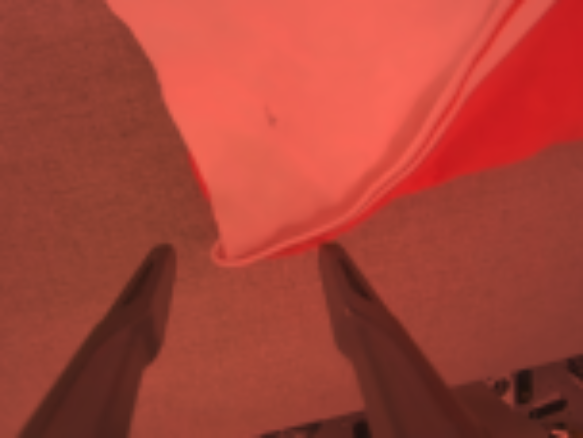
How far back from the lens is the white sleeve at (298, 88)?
11.9 cm
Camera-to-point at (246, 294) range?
15.6 cm
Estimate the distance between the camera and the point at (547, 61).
13.0 cm
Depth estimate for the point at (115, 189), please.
12.9 cm
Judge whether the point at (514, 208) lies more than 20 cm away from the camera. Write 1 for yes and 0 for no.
0
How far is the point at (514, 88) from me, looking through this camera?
13.2 cm
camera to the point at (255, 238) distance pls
13.6 cm
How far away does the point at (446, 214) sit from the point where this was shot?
15.3 cm
